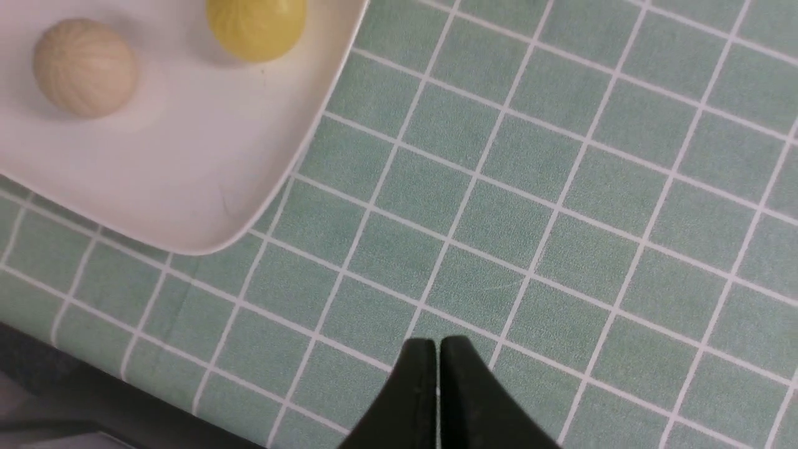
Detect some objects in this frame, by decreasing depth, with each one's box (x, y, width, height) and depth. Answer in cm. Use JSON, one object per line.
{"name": "white plastic tray", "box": [0, 0, 368, 254], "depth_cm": 33.4}
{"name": "beige round fruit", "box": [33, 18, 105, 100], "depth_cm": 30.3}

